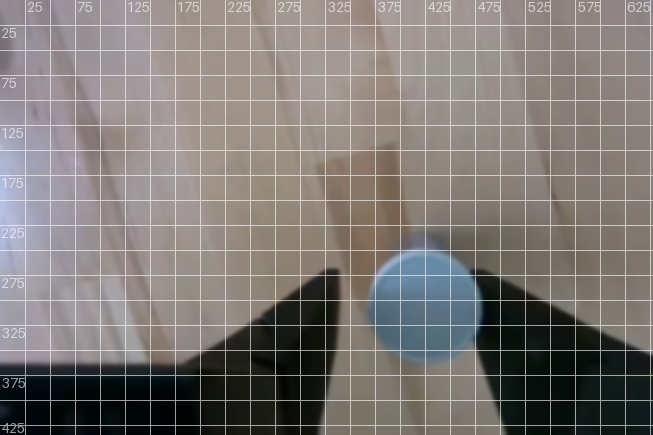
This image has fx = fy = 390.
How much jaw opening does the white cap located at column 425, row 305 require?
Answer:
0.027 m
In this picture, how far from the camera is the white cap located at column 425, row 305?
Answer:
0.088 m
